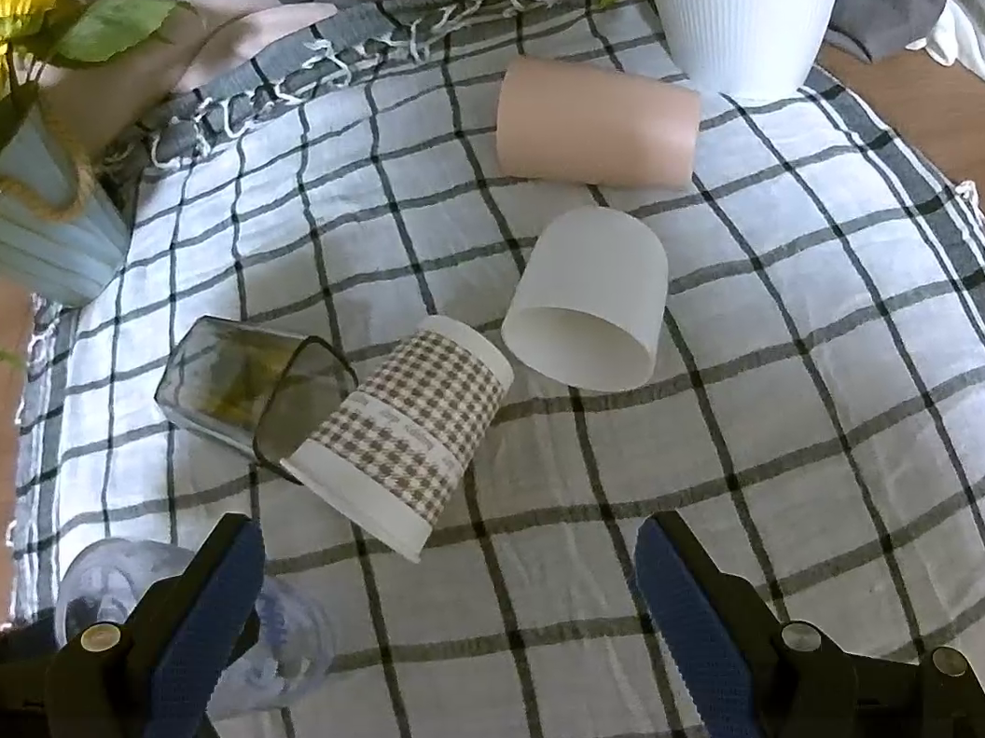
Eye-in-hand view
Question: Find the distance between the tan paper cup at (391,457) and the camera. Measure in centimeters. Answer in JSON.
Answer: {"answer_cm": 21.3}

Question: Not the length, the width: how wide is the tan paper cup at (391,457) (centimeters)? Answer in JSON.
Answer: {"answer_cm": 5.4}

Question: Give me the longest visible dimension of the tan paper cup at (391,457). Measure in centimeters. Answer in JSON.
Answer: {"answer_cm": 9.2}

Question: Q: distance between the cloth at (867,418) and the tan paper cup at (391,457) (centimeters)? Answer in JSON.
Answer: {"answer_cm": 21.6}

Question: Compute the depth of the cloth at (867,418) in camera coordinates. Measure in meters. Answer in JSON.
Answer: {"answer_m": 0.213}

